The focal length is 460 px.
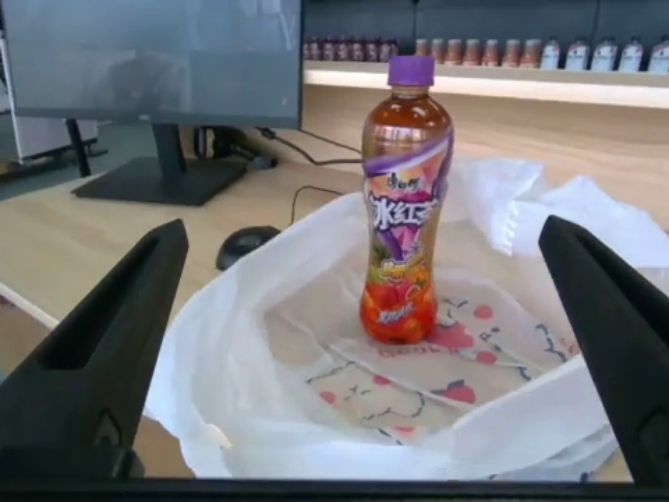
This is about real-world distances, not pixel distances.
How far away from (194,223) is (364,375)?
36.1cm

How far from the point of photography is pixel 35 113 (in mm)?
736

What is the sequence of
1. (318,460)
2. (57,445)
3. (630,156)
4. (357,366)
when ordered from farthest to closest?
(630,156)
(357,366)
(318,460)
(57,445)

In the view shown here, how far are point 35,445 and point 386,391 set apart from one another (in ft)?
0.954

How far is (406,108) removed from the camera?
0.992ft

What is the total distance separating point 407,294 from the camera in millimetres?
350

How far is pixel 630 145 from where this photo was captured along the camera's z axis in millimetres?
537

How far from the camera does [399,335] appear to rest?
1.197ft

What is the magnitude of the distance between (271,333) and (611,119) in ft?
1.552

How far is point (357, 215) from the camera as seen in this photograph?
41.1 cm

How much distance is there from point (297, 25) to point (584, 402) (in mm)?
555

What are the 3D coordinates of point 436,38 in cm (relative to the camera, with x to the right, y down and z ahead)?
(49.9, -103.2, 219.8)

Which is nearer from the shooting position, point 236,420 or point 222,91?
point 236,420

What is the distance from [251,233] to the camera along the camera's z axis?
508 mm

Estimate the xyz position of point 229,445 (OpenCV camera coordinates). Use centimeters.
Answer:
(-5.2, 9.7, 22.5)

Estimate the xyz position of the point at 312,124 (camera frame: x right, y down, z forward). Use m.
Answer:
(-0.036, -0.212, 0.766)

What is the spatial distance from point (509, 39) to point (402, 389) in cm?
211.4

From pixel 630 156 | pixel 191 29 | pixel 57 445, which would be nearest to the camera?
pixel 57 445

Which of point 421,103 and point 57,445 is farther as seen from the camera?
point 421,103

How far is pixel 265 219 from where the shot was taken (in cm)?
61.2

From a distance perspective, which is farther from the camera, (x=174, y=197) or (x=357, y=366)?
(x=174, y=197)

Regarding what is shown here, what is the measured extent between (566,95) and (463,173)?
0.187 meters

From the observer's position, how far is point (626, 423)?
0.276ft
